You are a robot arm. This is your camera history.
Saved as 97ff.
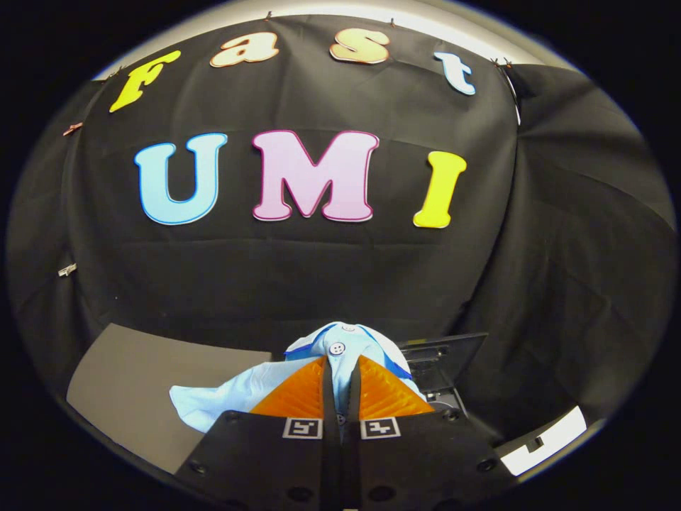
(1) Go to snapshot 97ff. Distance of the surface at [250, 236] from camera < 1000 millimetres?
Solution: yes
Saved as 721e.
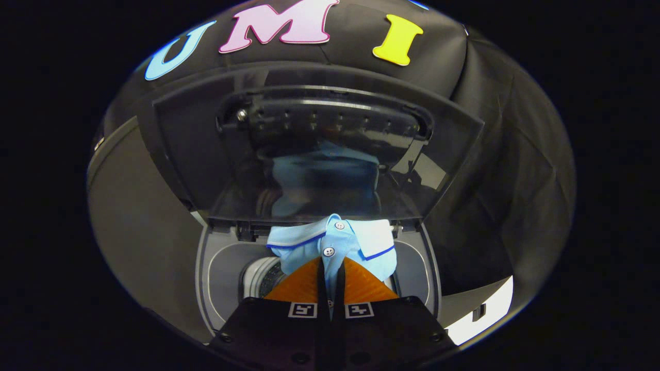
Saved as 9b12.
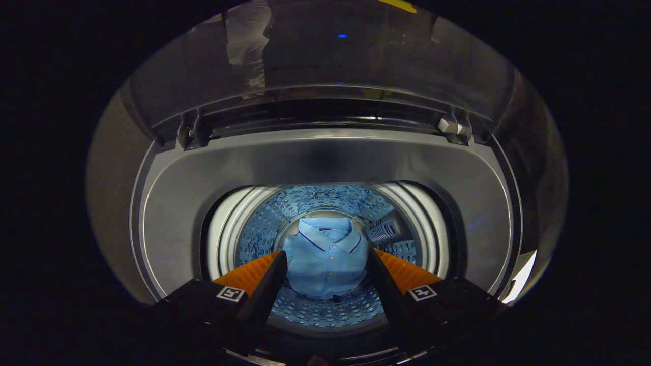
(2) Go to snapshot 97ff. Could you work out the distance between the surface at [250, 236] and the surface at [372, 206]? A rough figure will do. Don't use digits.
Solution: three hundred eighty-seven millimetres
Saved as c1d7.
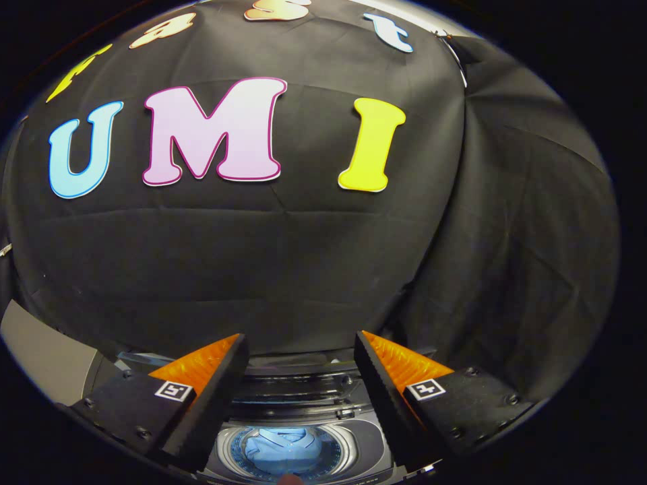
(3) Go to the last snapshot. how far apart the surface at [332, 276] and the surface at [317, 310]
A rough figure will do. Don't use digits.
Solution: one hundred seventy-one millimetres
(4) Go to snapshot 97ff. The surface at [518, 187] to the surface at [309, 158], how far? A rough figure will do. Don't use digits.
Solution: seven hundred eighty-five millimetres
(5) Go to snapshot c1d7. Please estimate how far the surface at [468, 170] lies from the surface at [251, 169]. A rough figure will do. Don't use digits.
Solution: six hundred fifty-eight millimetres
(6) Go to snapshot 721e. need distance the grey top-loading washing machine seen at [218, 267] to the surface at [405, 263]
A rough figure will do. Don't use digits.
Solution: three hundred seventeen millimetres
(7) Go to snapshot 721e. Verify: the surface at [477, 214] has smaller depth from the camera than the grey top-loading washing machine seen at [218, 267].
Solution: no
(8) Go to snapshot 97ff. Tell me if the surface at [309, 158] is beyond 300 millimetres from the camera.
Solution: yes
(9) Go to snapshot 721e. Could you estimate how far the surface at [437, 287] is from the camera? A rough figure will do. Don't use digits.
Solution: two hundred millimetres
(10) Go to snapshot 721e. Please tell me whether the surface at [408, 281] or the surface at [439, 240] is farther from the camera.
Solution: the surface at [439, 240]
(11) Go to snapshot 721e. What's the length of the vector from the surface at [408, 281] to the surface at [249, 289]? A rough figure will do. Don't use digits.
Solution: two hundred ninety millimetres
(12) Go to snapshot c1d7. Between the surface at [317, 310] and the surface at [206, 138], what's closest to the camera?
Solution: the surface at [206, 138]
